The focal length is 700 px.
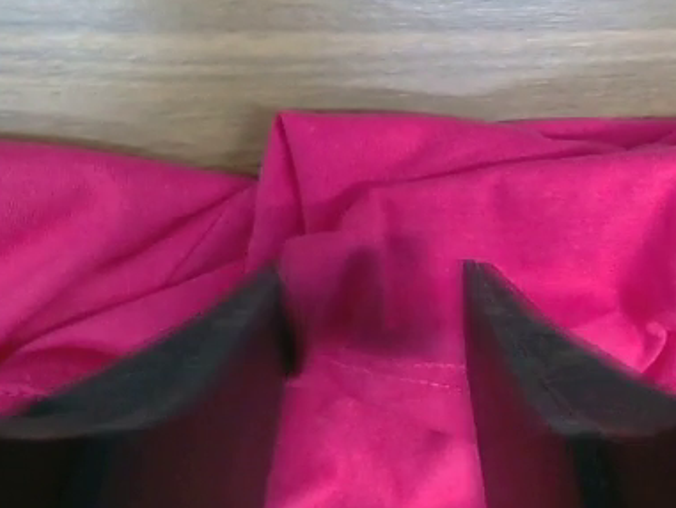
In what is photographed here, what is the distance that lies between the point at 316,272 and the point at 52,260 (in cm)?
5.8

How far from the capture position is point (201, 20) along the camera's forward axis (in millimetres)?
159

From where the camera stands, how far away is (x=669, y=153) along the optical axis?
15.9 centimetres

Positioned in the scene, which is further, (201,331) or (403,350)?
(403,350)

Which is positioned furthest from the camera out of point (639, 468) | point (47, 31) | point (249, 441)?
point (47, 31)

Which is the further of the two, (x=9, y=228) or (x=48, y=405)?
(x=9, y=228)

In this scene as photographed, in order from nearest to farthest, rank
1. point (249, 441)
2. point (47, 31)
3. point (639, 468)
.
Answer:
point (639, 468)
point (249, 441)
point (47, 31)

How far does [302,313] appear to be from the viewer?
15.4 cm

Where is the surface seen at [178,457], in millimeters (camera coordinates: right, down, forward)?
(-16, 20, 73)

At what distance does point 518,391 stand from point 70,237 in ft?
0.370

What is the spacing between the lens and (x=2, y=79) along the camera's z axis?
0.156 meters

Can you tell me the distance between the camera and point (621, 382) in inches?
3.13

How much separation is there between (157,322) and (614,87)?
134mm

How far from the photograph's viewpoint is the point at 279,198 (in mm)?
158

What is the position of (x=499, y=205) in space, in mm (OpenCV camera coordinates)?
(38, -11, 158)

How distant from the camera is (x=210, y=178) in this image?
0.547ft

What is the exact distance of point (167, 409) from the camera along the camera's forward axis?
0.075 metres

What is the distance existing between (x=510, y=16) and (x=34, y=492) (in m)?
0.156

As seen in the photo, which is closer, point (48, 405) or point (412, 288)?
point (48, 405)

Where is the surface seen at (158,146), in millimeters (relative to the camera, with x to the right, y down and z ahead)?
(-42, -26, 167)

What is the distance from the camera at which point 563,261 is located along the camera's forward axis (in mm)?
163

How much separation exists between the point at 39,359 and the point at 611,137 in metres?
0.152

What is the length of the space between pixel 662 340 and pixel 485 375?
104mm
